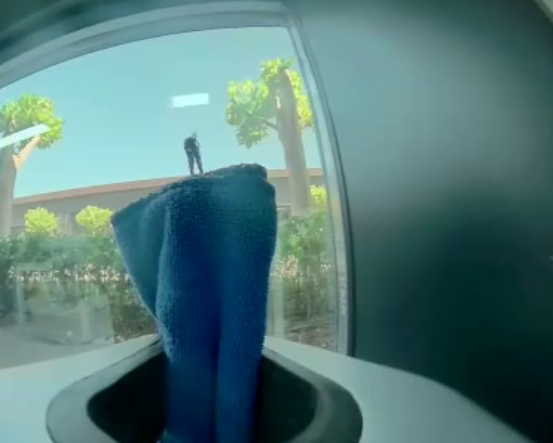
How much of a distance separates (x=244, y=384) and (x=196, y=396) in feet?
0.06

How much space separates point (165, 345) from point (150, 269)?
33 mm

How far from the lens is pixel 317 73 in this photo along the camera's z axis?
5.84 inches

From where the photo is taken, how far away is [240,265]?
74 mm

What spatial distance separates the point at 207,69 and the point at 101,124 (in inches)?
4.41

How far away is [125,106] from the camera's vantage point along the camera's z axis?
0.528 ft

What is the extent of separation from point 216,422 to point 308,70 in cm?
21.5

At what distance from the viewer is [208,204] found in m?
0.08

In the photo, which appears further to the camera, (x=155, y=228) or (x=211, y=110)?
(x=211, y=110)

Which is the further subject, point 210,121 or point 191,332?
point 210,121

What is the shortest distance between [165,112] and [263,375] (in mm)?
202

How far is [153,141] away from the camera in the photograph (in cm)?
16.5

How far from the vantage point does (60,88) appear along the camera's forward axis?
14.3cm

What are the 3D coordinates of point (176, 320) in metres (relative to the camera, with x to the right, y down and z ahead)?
(-0.033, 0.034, 0.067)

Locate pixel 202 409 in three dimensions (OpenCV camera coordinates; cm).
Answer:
(-2.2, 6.9, 6.4)

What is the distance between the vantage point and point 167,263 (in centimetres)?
7.1

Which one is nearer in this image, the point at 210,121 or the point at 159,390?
the point at 159,390

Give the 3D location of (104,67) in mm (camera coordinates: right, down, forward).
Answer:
(-161, -162, 155)

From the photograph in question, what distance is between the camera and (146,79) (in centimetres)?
16.6

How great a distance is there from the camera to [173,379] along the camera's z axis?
64 mm

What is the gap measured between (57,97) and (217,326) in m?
0.27
